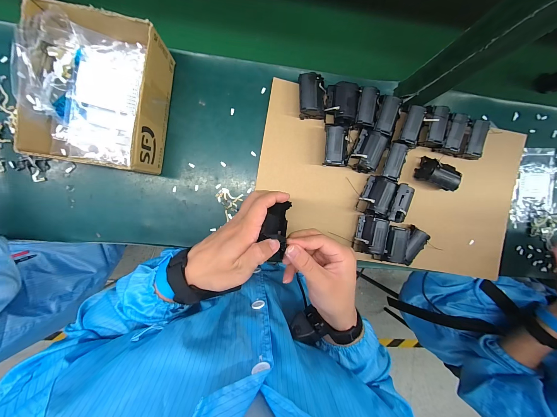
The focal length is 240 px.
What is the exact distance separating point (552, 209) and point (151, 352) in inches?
30.16

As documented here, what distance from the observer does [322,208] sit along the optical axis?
0.452 m

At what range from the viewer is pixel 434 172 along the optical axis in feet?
1.390

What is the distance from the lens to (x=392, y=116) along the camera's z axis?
1.352 ft

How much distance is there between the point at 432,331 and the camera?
658mm

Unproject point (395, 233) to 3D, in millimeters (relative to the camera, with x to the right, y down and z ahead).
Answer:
(209, 45, 426)

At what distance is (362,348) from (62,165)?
0.562 m

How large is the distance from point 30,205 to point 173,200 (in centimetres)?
23.6

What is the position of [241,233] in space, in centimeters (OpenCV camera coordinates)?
(-4.4, 2.9, 27.8)

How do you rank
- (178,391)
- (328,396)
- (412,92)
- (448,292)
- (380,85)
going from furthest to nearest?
(448,292)
(380,85)
(412,92)
(328,396)
(178,391)

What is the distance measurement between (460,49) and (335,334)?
0.415m

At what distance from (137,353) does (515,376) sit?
2.068 feet

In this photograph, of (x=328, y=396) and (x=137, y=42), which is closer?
(x=328, y=396)

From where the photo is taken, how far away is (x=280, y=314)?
0.337m

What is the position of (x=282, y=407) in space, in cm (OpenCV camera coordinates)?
(0.4, 17.6, 21.0)

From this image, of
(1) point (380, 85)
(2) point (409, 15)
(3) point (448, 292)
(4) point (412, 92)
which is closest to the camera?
(4) point (412, 92)

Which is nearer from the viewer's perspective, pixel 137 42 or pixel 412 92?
pixel 137 42

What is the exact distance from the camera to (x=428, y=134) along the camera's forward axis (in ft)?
1.398

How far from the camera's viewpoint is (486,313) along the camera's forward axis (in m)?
0.587

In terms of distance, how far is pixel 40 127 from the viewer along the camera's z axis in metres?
0.322

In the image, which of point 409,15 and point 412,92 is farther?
point 409,15

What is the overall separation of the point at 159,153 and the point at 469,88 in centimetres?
77.0

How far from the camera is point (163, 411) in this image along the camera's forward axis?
0.634 ft
